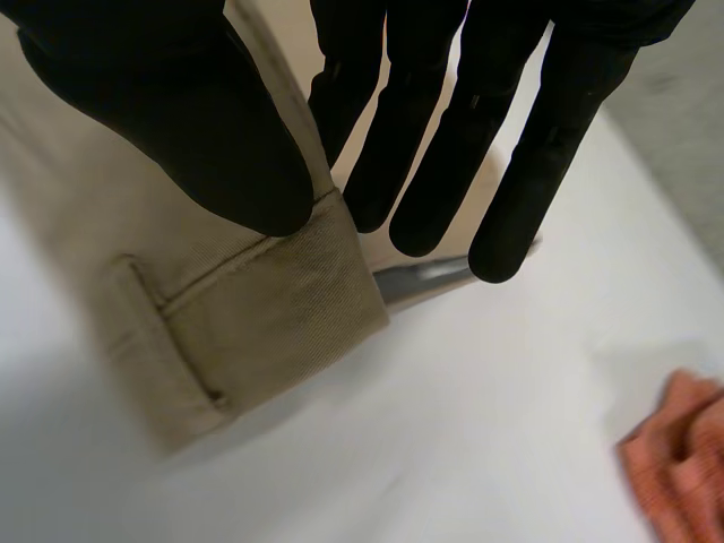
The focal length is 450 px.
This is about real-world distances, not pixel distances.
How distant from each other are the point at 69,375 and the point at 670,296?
0.53 m

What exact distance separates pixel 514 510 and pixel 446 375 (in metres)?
0.08

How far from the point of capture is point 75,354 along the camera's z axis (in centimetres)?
16.5

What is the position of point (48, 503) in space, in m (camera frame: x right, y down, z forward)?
(-0.101, 0.077, 0.144)

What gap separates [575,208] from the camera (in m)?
0.43

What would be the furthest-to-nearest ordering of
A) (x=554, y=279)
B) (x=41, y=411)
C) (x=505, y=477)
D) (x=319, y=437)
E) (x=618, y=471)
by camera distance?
(x=554, y=279) → (x=618, y=471) → (x=505, y=477) → (x=319, y=437) → (x=41, y=411)

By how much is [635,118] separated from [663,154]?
0.06 metres

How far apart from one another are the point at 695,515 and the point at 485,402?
0.490ft

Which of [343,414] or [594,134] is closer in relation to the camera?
[343,414]

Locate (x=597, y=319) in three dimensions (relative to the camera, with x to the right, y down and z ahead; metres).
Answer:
(0.196, 0.042, 0.362)

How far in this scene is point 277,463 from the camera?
0.19m

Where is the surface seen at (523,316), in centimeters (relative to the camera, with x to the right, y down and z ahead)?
(11.6, 3.4, 31.3)

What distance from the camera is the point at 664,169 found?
0.60m

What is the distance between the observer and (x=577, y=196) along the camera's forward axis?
0.45 m

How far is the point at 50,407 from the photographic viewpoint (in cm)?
15.5

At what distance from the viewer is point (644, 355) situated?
0.38 m

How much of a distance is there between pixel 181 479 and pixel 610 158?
23.17 inches

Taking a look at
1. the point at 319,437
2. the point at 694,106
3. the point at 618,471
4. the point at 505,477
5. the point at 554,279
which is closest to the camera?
the point at 319,437

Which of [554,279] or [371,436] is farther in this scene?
[554,279]

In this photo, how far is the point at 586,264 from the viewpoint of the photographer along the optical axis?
1.293 ft

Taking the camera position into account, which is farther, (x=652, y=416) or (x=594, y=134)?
(x=594, y=134)

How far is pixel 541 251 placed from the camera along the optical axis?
362 millimetres
